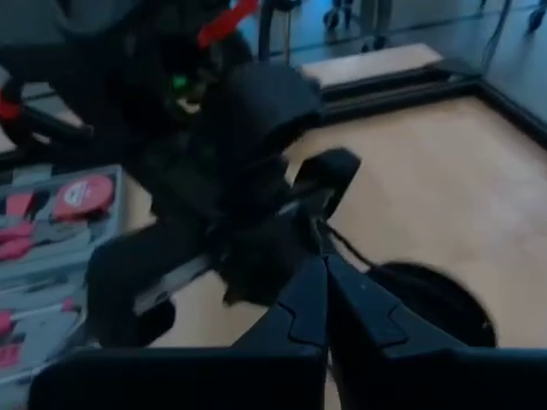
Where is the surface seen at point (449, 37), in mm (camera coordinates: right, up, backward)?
(1285, 1226, -2637)

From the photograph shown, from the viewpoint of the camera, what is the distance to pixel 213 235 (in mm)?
181

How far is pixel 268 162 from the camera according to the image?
7.52 inches

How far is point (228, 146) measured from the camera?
0.18 meters

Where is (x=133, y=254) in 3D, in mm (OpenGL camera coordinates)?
(-54, -19, -145)

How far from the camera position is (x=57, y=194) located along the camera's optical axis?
422 mm

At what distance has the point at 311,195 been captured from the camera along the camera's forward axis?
0.23 metres

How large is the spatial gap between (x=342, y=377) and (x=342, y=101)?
49.0 cm

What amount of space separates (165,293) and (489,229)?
336mm

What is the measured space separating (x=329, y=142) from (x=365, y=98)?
9.8 cm

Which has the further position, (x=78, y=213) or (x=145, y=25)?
(x=78, y=213)

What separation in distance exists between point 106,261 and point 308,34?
2.87 m

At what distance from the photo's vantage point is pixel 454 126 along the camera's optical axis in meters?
0.49

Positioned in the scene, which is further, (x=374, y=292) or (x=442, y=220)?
(x=442, y=220)

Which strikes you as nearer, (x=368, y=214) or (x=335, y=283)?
(x=335, y=283)

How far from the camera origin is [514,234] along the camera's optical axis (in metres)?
0.36

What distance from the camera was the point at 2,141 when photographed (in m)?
0.54
